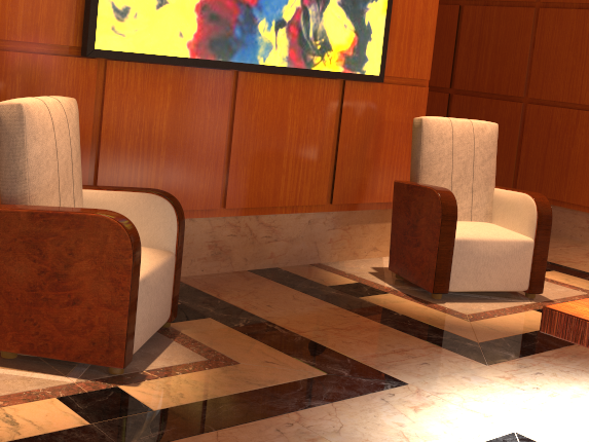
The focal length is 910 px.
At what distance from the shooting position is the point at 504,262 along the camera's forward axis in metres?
5.06

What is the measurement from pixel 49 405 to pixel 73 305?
40 cm

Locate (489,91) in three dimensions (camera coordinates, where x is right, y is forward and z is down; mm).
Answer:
(1704, 7864, -1124)

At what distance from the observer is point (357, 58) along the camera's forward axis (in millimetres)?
5307

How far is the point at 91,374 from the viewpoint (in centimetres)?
340

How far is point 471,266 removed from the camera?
4.99 meters

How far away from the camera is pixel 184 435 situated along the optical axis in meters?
2.97

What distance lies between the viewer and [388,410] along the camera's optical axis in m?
3.35

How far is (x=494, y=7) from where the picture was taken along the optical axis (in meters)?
7.78

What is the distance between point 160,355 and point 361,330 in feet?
3.41

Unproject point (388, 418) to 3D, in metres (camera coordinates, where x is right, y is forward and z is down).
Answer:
(0.33, 3.27, 0.69)

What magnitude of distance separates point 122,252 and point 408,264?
228 centimetres

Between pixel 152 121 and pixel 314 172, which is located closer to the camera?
pixel 152 121

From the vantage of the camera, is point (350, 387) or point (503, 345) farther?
point (503, 345)

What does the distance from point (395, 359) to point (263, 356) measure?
57 centimetres

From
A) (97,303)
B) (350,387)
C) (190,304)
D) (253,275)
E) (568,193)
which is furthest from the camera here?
(568,193)

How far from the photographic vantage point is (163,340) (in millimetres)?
3858

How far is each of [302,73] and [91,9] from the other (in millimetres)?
1343

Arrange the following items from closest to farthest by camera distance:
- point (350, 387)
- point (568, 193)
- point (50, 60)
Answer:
1. point (350, 387)
2. point (50, 60)
3. point (568, 193)

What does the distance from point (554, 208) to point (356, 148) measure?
2661 millimetres

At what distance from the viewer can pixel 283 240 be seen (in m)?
5.35

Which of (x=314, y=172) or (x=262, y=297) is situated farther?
(x=314, y=172)

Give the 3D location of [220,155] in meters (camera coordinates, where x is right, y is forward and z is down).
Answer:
(-0.40, 4.88, -0.35)
